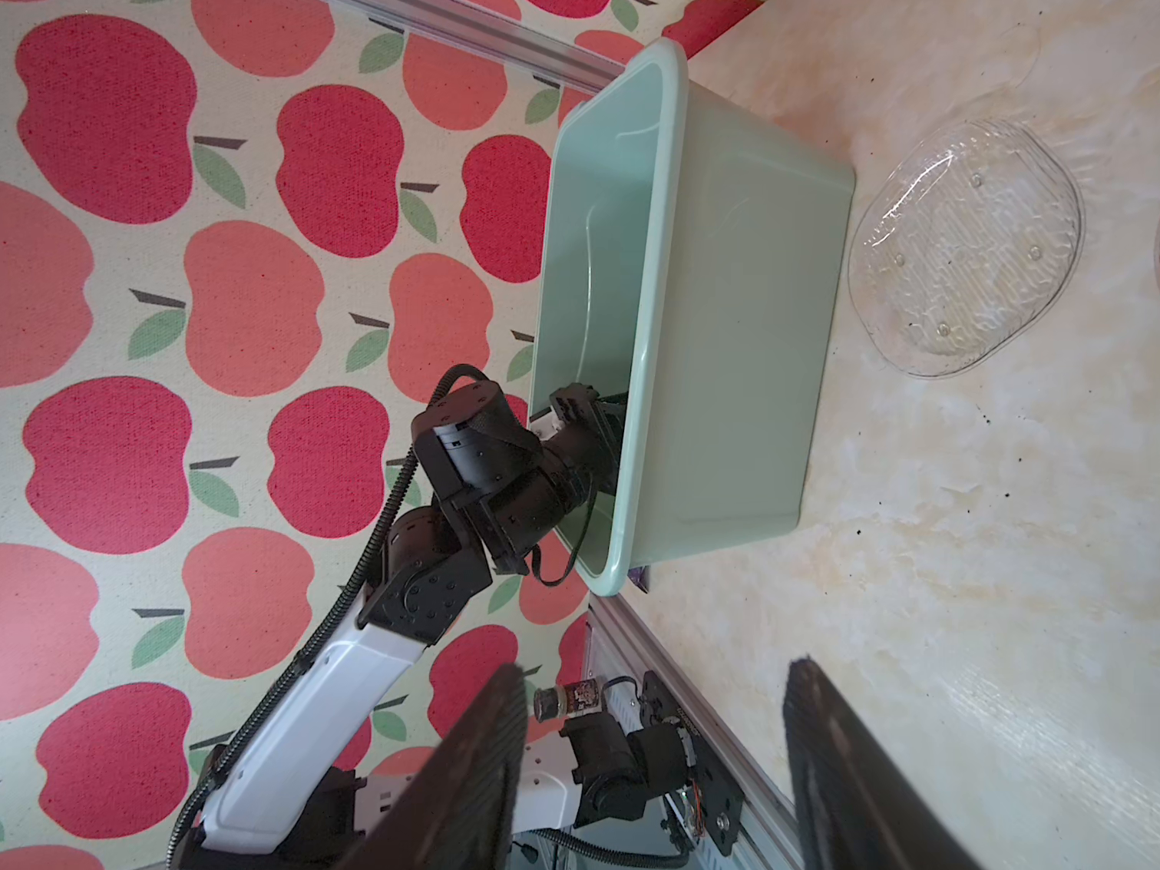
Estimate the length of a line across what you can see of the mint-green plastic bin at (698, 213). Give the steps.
Real size ≈ 29.0 cm
Edges: (541, 302), (826, 348)
Size in the image = √((826 − 541)² + (348 − 302)²) = 289 px
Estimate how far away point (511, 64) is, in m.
0.70
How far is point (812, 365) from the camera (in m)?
0.43
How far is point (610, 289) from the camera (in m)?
0.56
